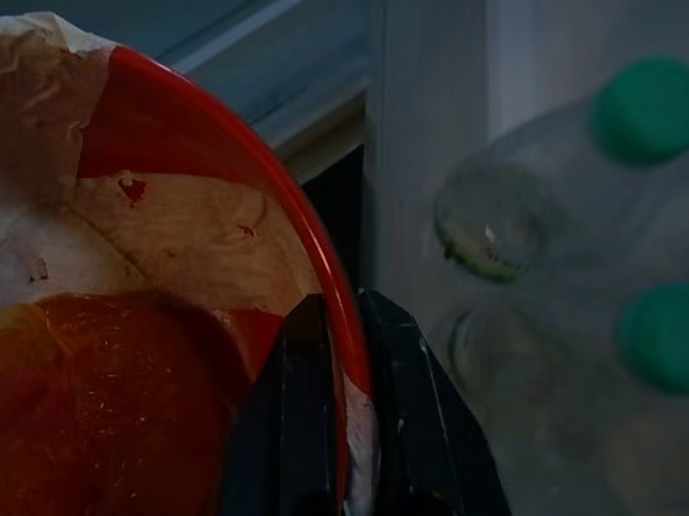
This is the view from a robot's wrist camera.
[INFO] camera-to-spot at pixel (x=200, y=203) distance: 5.0 inches
[INFO] the spot at pixel (x=355, y=455) depth value: 2.9 inches
[INFO] which farther the spot at pixel (x=124, y=77) vs the spot at pixel (x=124, y=352): The spot at pixel (x=124, y=352)
